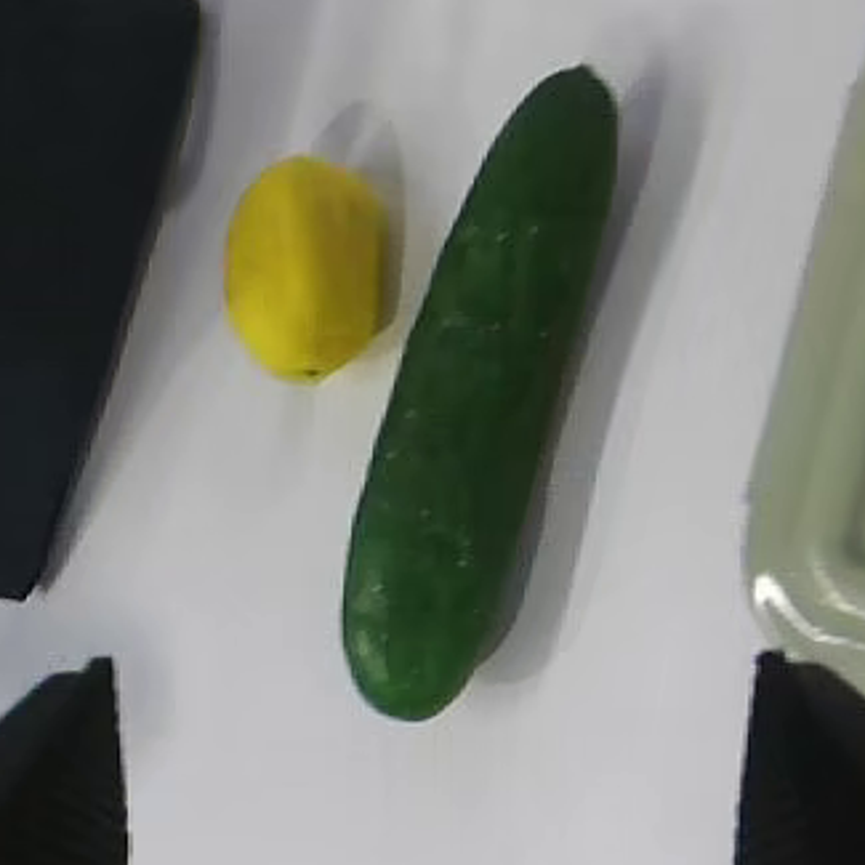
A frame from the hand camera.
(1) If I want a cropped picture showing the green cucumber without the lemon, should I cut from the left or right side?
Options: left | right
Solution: left
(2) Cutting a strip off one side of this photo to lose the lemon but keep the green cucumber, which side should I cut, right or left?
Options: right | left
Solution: left
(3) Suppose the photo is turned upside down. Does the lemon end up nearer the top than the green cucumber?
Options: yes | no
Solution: no
